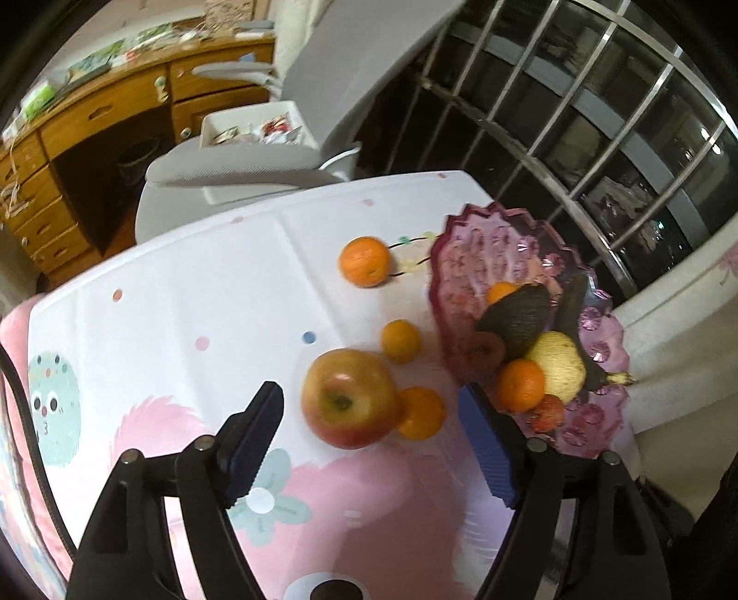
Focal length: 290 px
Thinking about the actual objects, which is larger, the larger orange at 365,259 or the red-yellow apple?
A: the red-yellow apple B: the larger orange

A: the red-yellow apple

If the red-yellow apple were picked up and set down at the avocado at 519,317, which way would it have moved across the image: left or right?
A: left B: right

B: right

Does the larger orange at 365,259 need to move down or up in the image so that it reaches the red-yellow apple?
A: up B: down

B: down

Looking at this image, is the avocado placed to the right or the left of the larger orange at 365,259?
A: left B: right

B: right

